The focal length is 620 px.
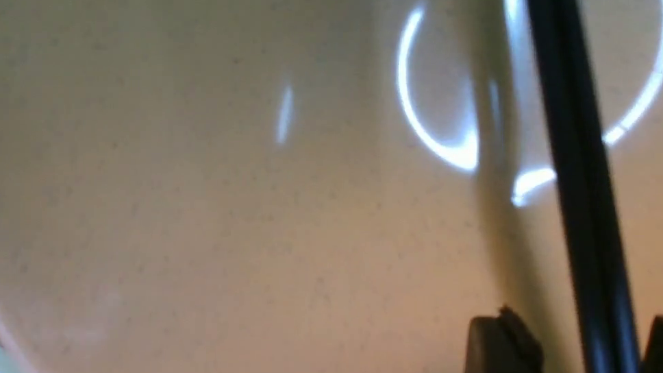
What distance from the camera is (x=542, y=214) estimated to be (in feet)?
0.648

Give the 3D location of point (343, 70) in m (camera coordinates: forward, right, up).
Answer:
(0.171, 0.003, 0.032)

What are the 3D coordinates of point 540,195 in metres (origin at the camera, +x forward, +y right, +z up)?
(0.195, 0.066, -0.003)

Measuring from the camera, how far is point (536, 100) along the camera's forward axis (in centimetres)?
17.6

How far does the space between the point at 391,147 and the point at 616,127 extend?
66 millimetres

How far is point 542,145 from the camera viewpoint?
18.5 centimetres

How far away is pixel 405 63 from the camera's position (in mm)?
170

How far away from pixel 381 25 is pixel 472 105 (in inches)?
1.42

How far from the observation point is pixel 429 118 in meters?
0.180

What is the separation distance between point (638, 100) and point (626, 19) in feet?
0.085

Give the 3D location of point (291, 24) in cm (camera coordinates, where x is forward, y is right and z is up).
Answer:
(16.1, -1.0, 4.2)

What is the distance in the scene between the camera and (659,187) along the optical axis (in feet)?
0.635

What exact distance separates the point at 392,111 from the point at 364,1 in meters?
0.033

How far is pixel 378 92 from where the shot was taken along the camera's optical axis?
0.575 ft

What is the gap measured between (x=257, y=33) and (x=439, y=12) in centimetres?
4.7

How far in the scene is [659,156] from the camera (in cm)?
18.8

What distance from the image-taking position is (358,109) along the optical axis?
0.583ft
